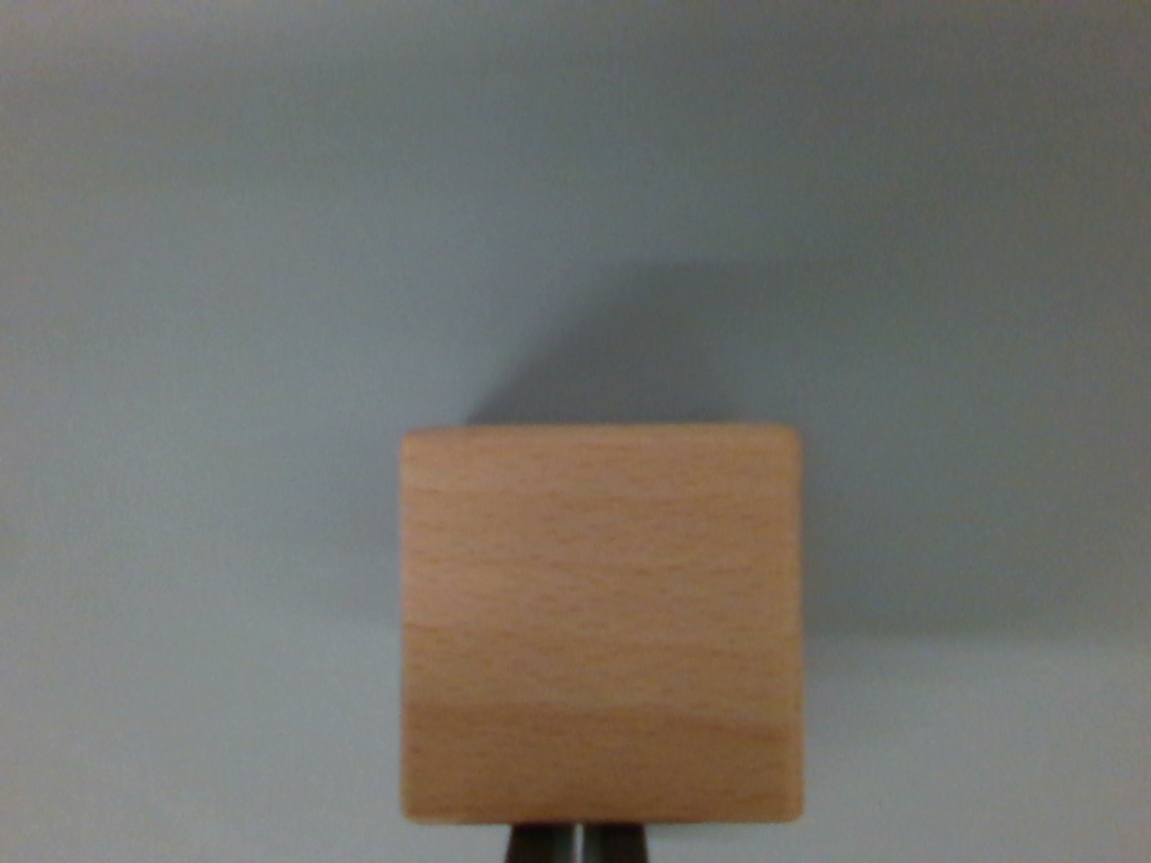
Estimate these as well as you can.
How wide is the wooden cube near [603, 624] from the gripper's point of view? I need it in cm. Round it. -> Approx. 4cm
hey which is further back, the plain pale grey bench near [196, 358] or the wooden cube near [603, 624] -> The plain pale grey bench
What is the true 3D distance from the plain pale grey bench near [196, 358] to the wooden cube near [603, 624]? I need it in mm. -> Approx. 78mm
